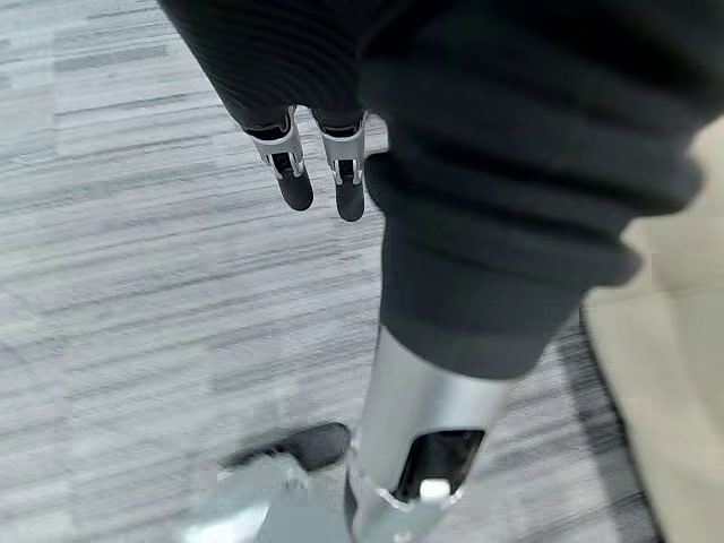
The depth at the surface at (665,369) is 43.5cm.
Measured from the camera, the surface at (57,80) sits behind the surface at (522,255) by 61.0cm.
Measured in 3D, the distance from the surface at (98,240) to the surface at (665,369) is 85.6cm.
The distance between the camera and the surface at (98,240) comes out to 60.1cm.
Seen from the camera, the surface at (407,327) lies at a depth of 7.0cm.
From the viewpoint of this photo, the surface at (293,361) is 57.6cm away.
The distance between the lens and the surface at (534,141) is 5.2cm.
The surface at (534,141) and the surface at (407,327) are 3.8cm apart.
